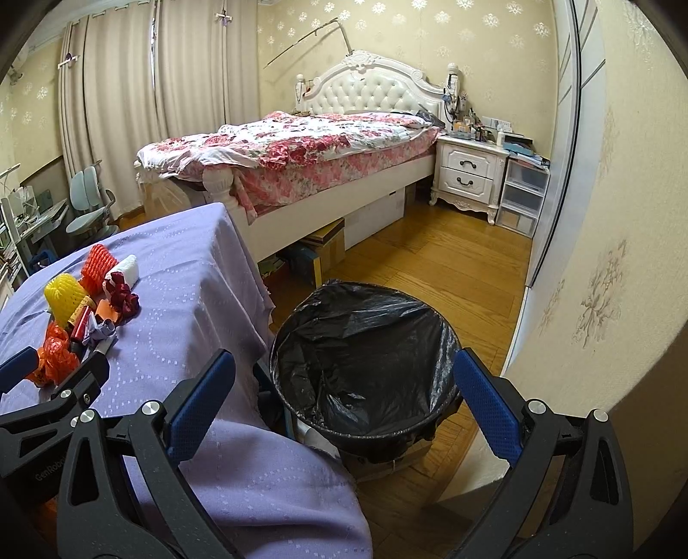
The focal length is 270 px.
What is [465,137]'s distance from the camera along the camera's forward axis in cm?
163.6

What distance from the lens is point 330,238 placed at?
3.866 feet

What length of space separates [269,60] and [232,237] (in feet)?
11.347

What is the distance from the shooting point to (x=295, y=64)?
2442 millimetres

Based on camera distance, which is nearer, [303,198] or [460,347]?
[460,347]

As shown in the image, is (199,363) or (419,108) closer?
(199,363)

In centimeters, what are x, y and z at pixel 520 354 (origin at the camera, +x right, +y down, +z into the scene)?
(45.9, 20.0, 56.4)

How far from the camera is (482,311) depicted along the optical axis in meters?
1.044

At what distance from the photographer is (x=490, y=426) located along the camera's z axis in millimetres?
71

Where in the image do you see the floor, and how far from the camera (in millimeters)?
[430,262], 1343 millimeters

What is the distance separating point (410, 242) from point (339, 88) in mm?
1944

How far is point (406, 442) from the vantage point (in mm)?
310

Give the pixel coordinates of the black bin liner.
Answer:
[366,344]

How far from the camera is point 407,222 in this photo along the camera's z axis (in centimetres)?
171.7

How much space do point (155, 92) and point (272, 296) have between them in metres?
2.687

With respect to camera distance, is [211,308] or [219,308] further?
[219,308]

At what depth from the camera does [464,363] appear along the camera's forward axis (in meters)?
0.099

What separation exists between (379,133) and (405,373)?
1215 mm

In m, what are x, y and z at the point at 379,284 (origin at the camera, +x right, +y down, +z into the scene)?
(0.156, 0.028, 1.203)
